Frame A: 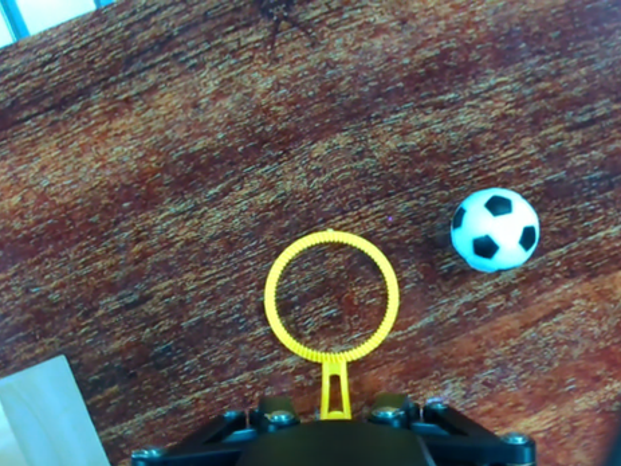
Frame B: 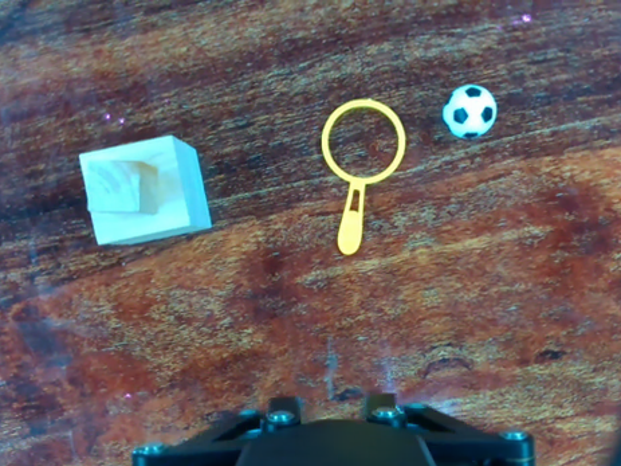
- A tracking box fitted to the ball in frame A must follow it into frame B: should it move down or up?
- up
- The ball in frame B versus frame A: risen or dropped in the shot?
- risen
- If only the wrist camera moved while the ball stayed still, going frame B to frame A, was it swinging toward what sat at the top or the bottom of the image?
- the top
